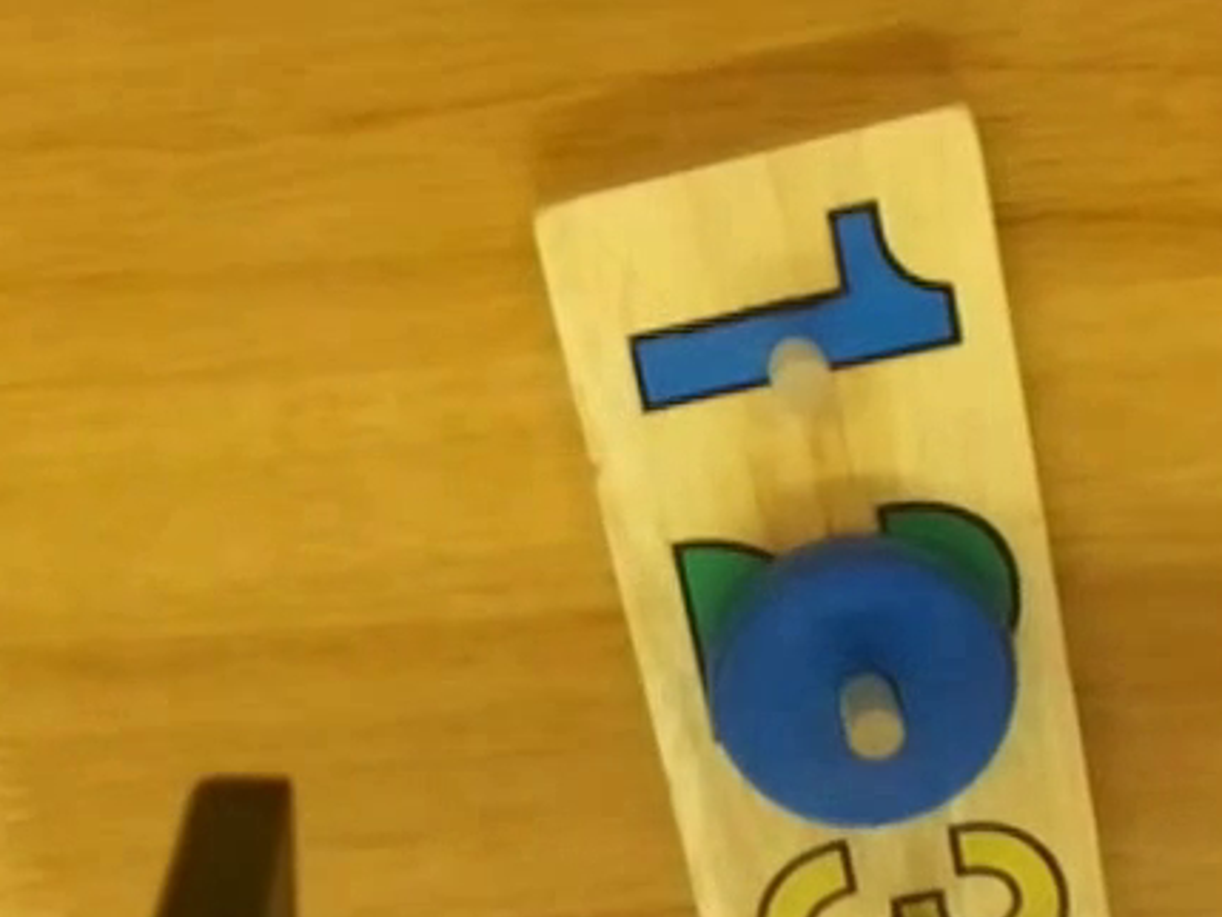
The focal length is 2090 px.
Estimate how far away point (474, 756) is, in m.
0.29
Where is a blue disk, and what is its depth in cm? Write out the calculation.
Position in the image: (861, 608)
Edges: (756, 788), (966, 578)
Span in the image = sqrt((966 - 756)^2 + (788 - 578)^2) = 297 px
Actual span ≈ 3.7 cm
Depth = focal length * actual span / span in the image = 2090 * 3.7 / 297 = 26.0 cm
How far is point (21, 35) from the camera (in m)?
0.26
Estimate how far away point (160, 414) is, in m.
0.27
